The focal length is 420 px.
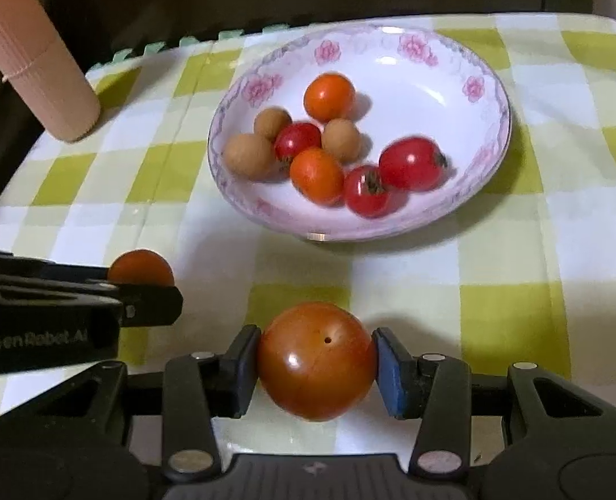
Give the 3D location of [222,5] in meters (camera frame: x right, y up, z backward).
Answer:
(-0.082, 0.231, -0.347)

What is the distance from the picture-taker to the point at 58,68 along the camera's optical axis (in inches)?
11.17

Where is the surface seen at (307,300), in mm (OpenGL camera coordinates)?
(0, -27, -223)

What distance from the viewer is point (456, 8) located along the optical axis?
12.00 inches

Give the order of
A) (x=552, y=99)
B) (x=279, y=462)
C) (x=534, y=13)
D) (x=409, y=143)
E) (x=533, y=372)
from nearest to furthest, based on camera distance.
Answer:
1. (x=279, y=462)
2. (x=533, y=372)
3. (x=409, y=143)
4. (x=552, y=99)
5. (x=534, y=13)

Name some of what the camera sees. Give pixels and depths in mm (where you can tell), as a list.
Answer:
- orange fruit (139,268)
- green-and-white checked cloth (594,184): 208 mm
- ribbed pink cylinder (26,49): 250 mm
- larger red-orange tomato (318,361): 119 mm
- flowered white bowl (481,70): 233 mm

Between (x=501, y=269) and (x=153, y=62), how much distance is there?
1.203ft

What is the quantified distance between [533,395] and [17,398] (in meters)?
0.290

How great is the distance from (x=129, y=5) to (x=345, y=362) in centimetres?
41.9

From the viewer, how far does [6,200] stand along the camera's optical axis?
0.323 m

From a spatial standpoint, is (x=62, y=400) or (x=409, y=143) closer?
(x=62, y=400)

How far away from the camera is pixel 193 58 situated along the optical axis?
36.1 cm

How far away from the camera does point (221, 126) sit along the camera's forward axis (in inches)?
10.25

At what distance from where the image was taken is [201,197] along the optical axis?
27.4 cm

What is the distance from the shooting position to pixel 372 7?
12.80 inches

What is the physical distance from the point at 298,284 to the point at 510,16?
286 mm

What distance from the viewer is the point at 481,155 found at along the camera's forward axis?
0.697ft

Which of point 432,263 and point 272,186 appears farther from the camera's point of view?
point 272,186
